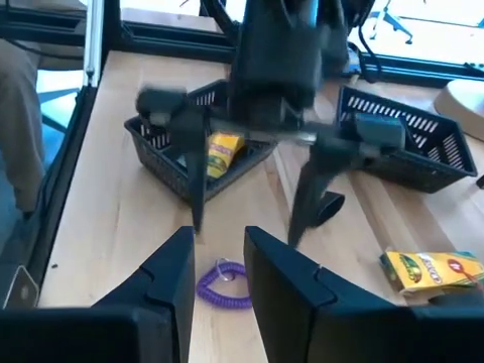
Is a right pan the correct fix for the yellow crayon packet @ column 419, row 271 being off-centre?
yes
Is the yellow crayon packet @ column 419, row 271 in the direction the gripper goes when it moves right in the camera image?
yes
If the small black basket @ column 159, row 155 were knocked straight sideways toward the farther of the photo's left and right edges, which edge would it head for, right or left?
right
